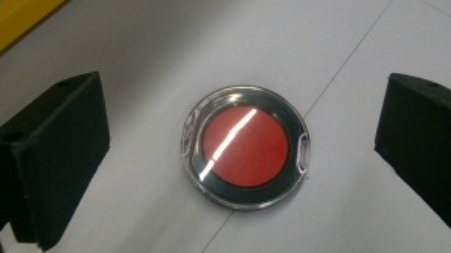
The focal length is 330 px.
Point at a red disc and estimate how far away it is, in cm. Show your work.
Position in the image: (244, 137)
Opposite edges: (203, 147), (287, 147)
Size in the image = 287 - 203 = 84 px
Real size: about 4.0 cm
Distance from the camera = focal length * real size / size in the image = 330 * 4.0 / 84 = 15.7 cm
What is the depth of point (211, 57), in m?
0.186
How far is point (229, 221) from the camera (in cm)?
15.2
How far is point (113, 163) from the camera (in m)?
0.160
